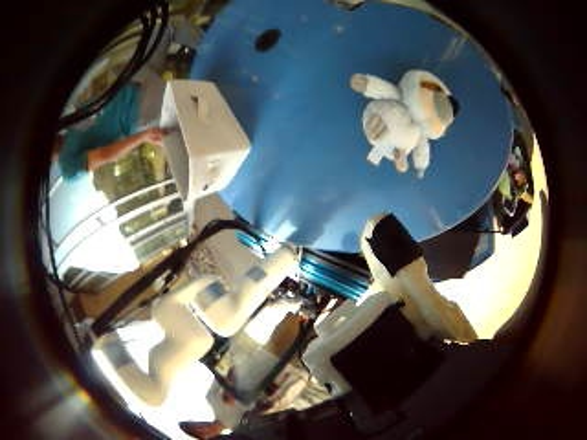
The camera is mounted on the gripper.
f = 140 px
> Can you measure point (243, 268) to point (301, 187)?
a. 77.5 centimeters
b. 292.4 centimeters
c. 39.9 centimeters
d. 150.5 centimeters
b
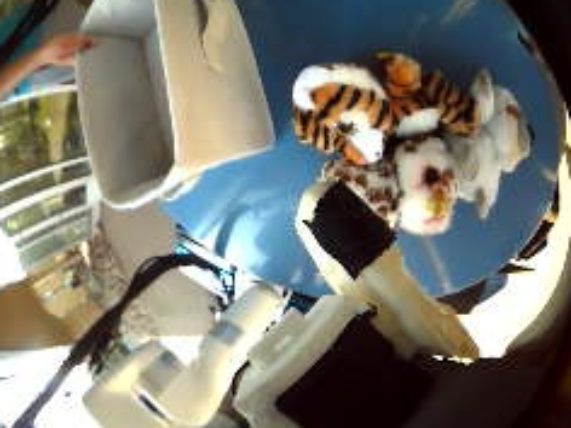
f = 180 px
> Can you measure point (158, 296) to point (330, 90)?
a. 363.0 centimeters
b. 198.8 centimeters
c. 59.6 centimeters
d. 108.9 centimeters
a
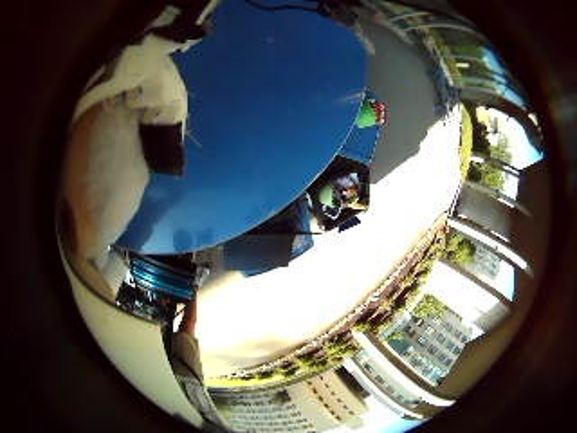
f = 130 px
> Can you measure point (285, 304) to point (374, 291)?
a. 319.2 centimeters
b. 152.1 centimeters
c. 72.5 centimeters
a
